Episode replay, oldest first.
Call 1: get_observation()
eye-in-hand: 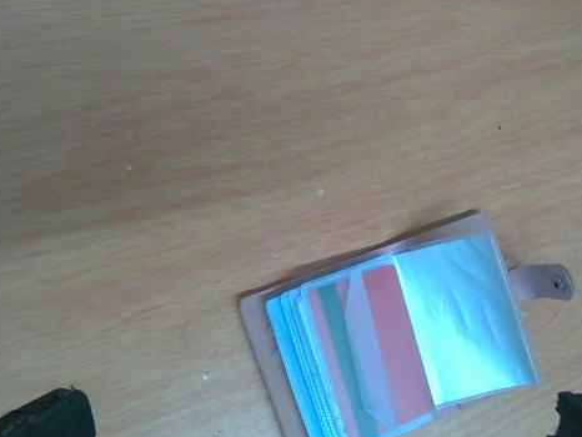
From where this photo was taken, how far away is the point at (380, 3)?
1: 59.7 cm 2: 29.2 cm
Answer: 2
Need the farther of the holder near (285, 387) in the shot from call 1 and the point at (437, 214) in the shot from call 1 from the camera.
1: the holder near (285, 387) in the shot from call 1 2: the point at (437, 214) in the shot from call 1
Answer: 2
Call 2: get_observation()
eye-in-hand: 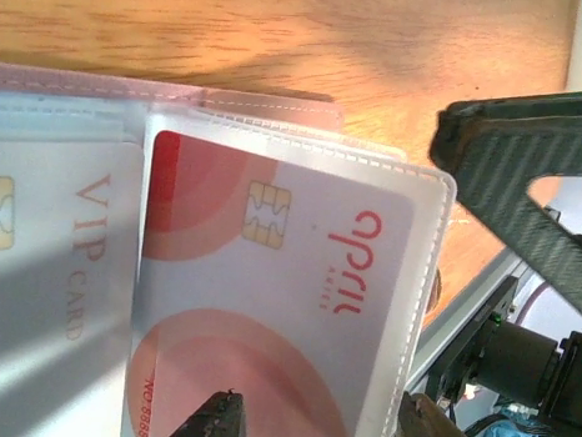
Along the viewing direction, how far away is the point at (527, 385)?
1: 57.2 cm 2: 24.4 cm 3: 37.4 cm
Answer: 3
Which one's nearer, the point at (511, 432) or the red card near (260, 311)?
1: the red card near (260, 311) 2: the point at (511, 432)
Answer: 1
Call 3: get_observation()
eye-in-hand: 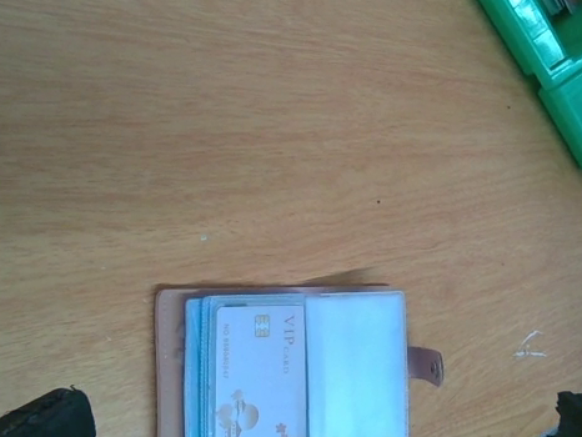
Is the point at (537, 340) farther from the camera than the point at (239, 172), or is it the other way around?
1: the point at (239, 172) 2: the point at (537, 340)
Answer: 2
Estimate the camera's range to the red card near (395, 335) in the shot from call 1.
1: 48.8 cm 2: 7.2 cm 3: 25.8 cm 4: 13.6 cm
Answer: 3
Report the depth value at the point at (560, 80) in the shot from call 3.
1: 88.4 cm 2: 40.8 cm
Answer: 2
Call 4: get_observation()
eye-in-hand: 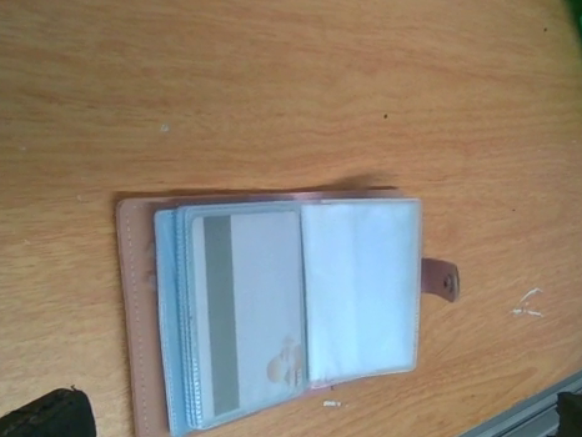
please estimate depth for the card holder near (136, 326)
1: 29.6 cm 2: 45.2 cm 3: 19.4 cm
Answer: 3
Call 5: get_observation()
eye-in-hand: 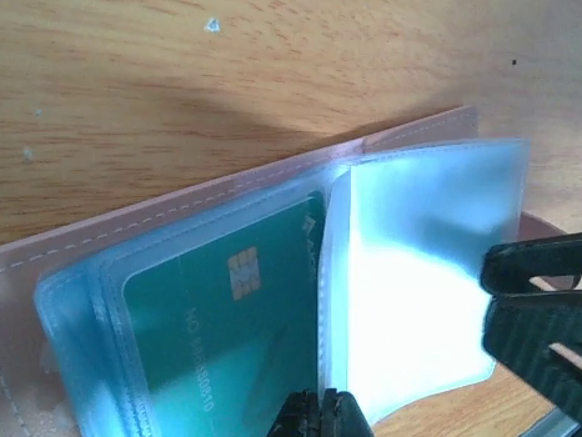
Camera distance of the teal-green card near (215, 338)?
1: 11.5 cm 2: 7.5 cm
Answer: 1
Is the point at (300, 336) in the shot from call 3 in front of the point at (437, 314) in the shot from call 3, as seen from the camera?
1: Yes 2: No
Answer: 1
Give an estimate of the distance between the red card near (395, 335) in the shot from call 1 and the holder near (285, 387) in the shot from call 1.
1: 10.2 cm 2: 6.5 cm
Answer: 2
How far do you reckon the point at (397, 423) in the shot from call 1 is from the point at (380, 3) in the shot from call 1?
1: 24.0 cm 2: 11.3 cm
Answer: 1
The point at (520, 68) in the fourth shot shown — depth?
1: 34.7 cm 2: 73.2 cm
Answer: 1
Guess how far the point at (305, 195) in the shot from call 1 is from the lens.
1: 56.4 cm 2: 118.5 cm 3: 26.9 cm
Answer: 3
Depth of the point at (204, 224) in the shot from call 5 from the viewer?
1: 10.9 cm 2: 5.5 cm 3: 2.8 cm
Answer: 1
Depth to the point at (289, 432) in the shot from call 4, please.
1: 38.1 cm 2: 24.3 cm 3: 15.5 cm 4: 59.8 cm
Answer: 2
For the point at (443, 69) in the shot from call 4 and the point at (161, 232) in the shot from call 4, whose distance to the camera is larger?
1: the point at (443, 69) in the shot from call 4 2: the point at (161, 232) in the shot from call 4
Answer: 1
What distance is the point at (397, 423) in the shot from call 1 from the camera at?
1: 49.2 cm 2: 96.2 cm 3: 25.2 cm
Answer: 3
